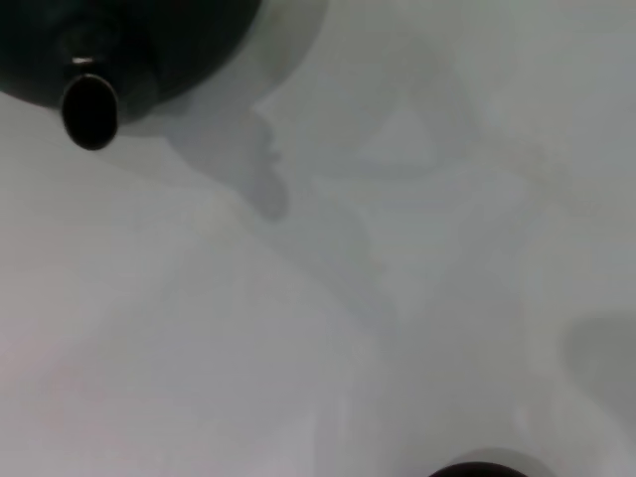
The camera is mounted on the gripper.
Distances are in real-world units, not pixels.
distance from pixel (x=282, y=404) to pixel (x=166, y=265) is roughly 2.5 in
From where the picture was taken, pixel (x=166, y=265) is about 8.5 in away.
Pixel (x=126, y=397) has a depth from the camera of 8.0 in.
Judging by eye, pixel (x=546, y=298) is 8.1 in from the camera.
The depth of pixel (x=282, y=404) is 7.8 in.
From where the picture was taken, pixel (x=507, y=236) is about 8.4 in away.
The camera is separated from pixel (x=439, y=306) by 8.1 in.
